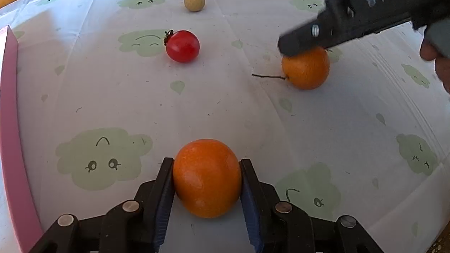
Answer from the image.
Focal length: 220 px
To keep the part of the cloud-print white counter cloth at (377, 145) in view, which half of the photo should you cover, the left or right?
left
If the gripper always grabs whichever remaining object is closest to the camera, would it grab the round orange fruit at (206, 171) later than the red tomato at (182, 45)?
no
